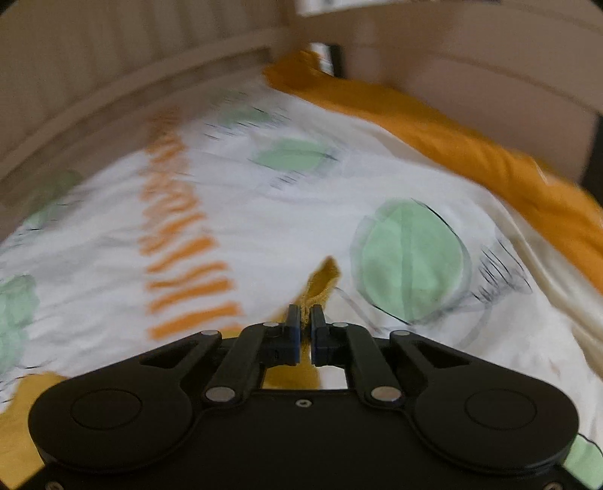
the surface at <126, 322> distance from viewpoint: 25.7cm
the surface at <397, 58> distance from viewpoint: 48.9cm
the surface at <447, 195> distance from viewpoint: 28.3cm
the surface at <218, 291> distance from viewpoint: 26.9cm
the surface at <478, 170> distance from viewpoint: 26.8cm
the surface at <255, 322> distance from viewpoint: 23.8cm
